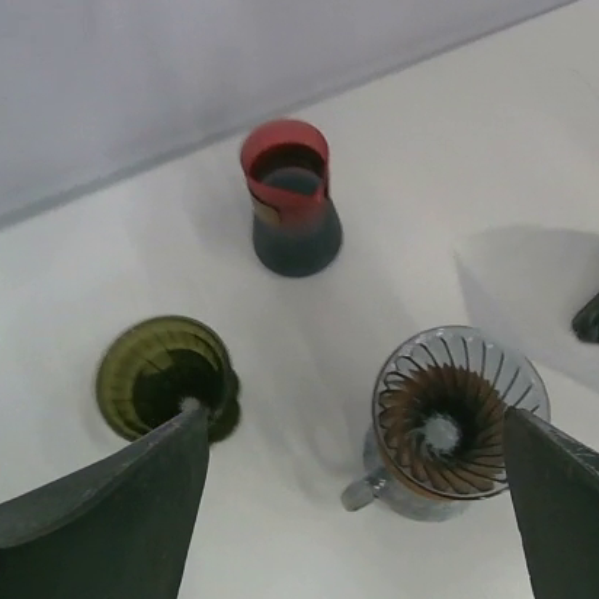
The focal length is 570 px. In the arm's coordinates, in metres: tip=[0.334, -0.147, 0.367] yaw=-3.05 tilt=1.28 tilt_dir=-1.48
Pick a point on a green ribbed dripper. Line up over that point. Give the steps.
Green ribbed dripper: pixel (165, 375)
Spot straight below the gripper: (361, 538)
Offset right in the picture ≈ -0.168 m
Offset up in the picture ≈ 0.133 m
Picture right, in the arm's axes = (cos(yaw), sin(yaw)) = (cos(-3.05), sin(-3.05)) = (-0.996, -0.091)
Picture up, in the arm's axes = (-sin(yaw), cos(yaw)) = (0.091, -0.996)
Move = offset right × picture right + offset up × picture up = -0.168 × (-0.996, -0.091) + 0.133 × (0.091, -0.996) = (0.179, -0.117) m
New position = tip + move = (0.334, -0.147) + (0.179, -0.117) = (0.513, -0.264) m
Length of the move = √(0.179² + (-0.117)²) = 0.214 m
Lined up already (within 0.02 m)? 0.214 ≥ 0.02, so no
